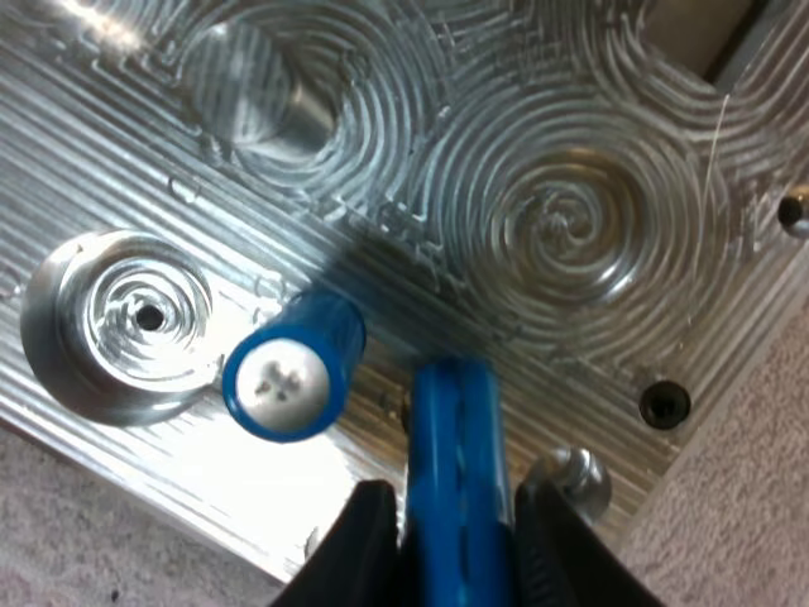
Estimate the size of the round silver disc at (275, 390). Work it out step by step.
Physical size ≈ 1.4 cm
Opposite edges: (245, 411), (322, 360)
Size in the image = sqrt((322 - 245)^2 + (411 - 360)^2) = 92 px
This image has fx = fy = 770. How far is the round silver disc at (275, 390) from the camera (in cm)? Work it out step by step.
Distance from the camera = focal length * physical size / size in the image = 770 * 1.4 / 92 = 11.7 cm
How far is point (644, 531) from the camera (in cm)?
22.6
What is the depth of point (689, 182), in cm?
15.6
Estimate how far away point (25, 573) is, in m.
0.225
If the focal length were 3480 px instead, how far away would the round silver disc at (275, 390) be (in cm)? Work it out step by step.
Distance from the camera = focal length * physical size / size in the image = 3480 * 1.4 / 92 = 53.0 cm
